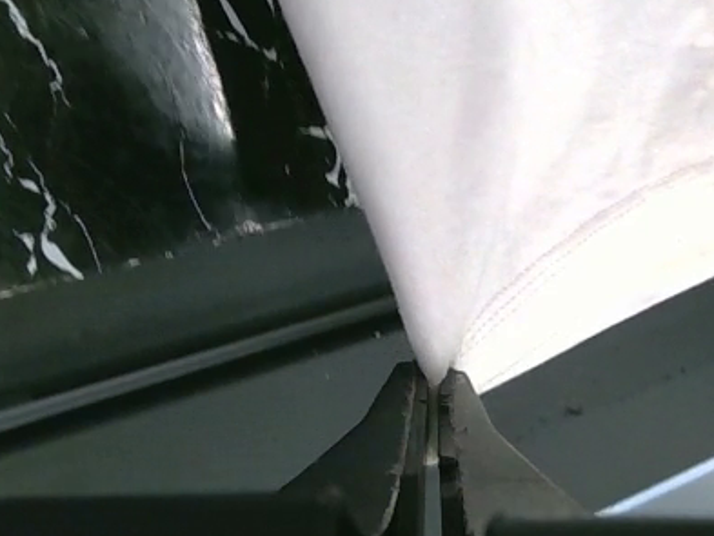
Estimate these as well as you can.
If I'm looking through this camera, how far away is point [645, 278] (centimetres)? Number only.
17.6
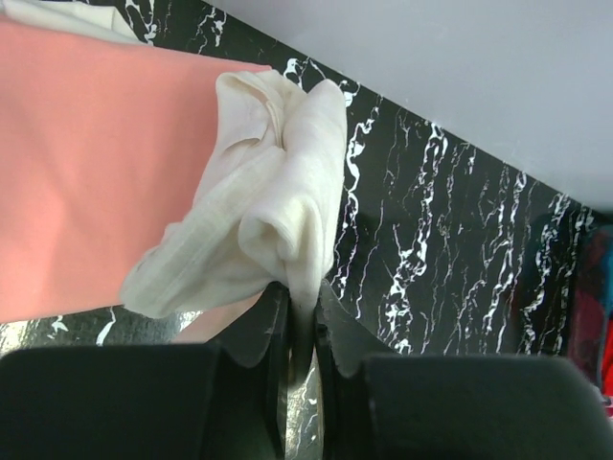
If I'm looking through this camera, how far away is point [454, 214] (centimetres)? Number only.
56.2
